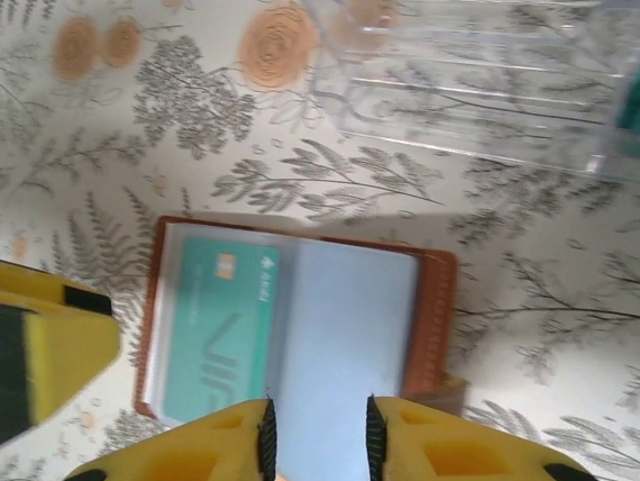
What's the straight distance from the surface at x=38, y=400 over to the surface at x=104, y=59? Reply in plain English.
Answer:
The surface at x=104, y=59 lies at a distance from the surface at x=38, y=400 of about 0.207 meters.
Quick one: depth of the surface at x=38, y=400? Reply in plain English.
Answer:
The surface at x=38, y=400 appears at a camera distance of 0.129 meters.
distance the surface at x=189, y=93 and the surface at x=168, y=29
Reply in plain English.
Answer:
The segment joining the surface at x=189, y=93 and the surface at x=168, y=29 has a length of 0.041 meters.
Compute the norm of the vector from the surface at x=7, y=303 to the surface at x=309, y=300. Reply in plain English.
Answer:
The surface at x=309, y=300 lies at a distance from the surface at x=7, y=303 of about 0.103 meters.
